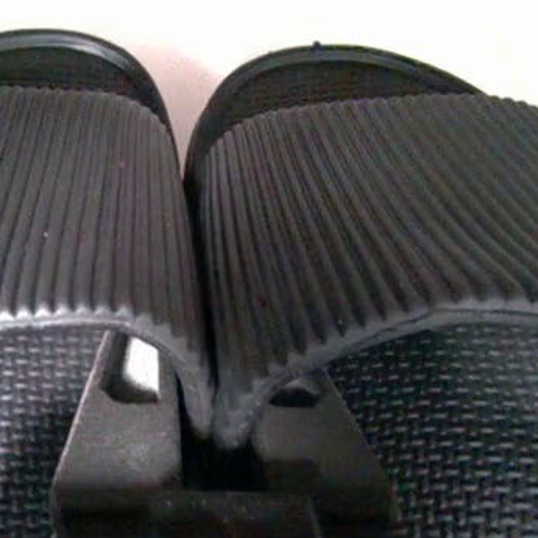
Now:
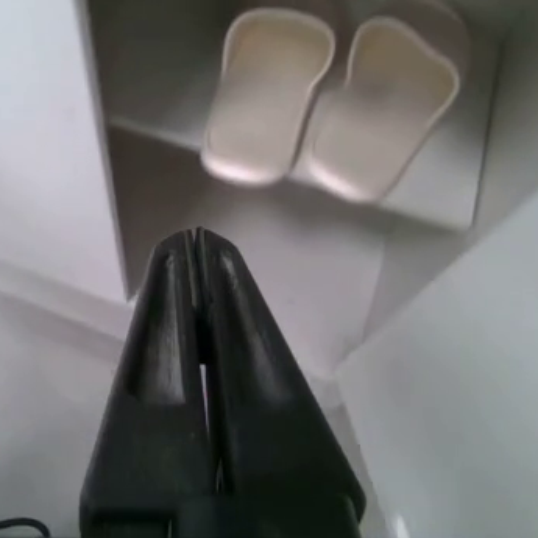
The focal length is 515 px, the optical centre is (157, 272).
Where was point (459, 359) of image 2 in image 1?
out of view
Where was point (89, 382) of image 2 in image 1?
out of view
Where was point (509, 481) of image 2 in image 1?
out of view
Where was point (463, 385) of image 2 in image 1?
out of view
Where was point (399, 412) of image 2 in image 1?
out of view
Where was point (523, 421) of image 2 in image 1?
out of view
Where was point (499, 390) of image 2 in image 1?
out of view
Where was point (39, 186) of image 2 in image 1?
out of view
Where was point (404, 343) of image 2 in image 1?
out of view
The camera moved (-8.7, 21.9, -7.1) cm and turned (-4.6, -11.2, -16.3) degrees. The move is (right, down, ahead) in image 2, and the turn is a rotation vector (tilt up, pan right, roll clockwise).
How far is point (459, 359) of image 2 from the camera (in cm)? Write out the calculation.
Same point in image 1: out of view, so can't triangulate
Depth by eye: about 37.0 cm
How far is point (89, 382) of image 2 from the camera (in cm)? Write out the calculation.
Same point in image 1: out of view, so can't triangulate
Depth by eye: about 76.7 cm
